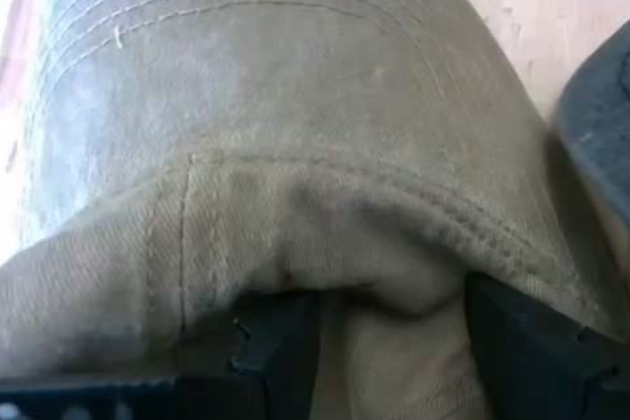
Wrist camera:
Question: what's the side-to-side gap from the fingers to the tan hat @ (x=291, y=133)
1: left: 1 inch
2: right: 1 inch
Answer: 1

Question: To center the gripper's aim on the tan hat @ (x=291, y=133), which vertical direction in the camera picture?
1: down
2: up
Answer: 2

